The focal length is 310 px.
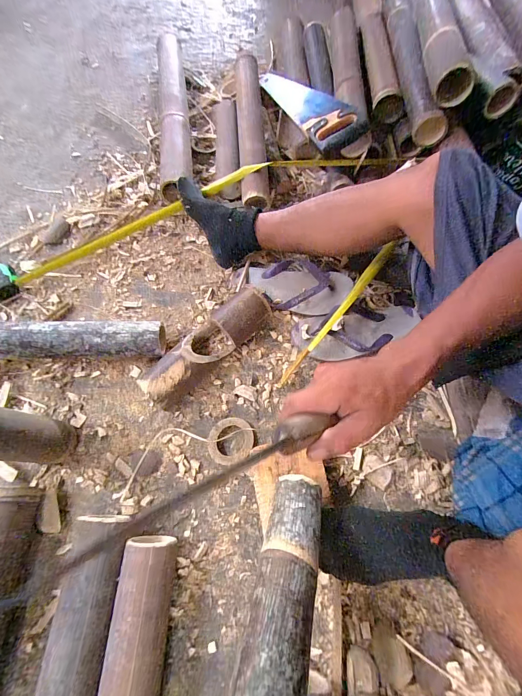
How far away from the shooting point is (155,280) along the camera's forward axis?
0.692 metres

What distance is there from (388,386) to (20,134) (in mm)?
1105

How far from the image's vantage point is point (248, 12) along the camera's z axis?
1.116 metres

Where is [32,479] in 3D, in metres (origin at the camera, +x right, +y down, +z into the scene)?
(-0.387, 0.222, 0.530)

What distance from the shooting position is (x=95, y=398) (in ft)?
1.930

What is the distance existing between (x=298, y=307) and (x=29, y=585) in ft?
2.077

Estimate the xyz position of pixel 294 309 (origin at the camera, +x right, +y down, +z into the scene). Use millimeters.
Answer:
(70, -79, 649)

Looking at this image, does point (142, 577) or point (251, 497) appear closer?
point (142, 577)

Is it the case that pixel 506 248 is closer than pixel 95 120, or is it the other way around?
pixel 506 248

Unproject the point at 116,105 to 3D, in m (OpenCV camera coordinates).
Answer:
(-0.418, -0.705, 0.909)

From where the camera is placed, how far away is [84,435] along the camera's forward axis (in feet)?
1.831

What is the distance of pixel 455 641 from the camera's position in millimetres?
433

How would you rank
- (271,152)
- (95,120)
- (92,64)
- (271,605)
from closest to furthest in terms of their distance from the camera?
(271,605) < (271,152) < (95,120) < (92,64)

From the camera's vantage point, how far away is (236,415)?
1.892ft

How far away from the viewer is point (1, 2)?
93.5 cm

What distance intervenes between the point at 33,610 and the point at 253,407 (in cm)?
44.1

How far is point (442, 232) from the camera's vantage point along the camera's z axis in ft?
1.569

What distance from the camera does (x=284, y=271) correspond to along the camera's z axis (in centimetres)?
67.8

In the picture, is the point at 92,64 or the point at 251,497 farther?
the point at 92,64

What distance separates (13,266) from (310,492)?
30.81 inches

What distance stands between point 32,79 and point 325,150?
2.944 ft

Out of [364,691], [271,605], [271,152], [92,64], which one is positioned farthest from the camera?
[92,64]

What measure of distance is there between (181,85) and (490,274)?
101.0 cm
